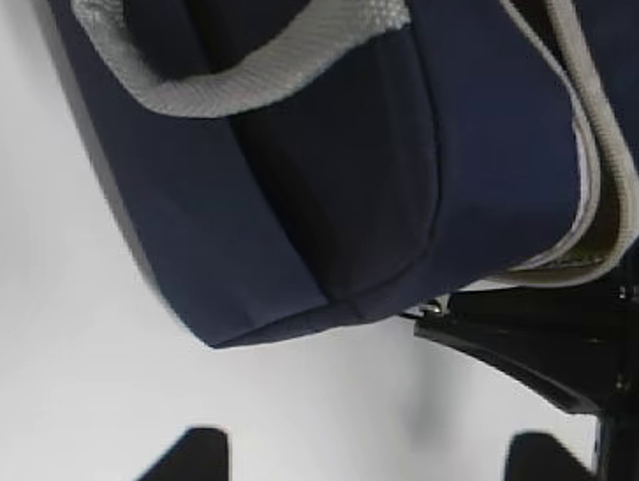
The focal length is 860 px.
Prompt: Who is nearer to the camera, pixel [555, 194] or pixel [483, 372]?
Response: pixel [555, 194]

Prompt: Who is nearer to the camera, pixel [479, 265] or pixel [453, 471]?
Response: pixel [479, 265]

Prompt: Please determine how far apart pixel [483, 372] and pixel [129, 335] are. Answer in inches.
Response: My estimate is 6.8 inches.

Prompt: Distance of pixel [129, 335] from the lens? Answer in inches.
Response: The depth is 14.6 inches.

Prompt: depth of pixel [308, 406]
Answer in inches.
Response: Close to 15.5 inches.

